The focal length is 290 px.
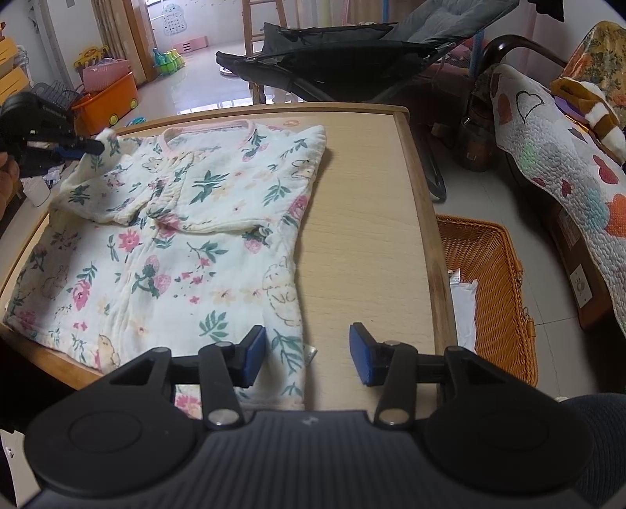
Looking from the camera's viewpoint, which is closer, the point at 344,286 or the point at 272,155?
the point at 344,286

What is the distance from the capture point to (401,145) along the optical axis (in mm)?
290

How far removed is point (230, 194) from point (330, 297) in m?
0.131

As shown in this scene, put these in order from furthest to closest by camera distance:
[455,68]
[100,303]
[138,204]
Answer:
[455,68] > [138,204] > [100,303]

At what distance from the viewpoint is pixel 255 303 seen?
0.591 ft

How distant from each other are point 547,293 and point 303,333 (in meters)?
0.858

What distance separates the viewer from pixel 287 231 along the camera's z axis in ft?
0.697

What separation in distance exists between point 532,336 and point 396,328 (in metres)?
0.434

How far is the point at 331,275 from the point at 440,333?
82 millimetres

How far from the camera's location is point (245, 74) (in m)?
0.620

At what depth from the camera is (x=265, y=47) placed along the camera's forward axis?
0.849 m

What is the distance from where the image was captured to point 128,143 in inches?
11.04

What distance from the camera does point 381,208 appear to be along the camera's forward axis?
0.758 ft

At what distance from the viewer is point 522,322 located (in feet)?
1.432

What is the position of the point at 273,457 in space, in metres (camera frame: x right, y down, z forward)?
(-0.006, 0.035, 0.043)

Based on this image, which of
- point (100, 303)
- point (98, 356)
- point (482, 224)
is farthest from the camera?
point (482, 224)

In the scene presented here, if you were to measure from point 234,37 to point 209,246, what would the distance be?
4108mm

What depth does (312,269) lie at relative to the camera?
0.200 meters

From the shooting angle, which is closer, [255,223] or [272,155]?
[255,223]

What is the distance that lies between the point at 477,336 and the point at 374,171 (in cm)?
52.9

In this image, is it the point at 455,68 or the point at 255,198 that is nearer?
the point at 255,198

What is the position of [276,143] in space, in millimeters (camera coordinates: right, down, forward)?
(-34, -125, 285)

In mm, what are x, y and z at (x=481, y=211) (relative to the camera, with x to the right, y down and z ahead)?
(584, -172, 844)
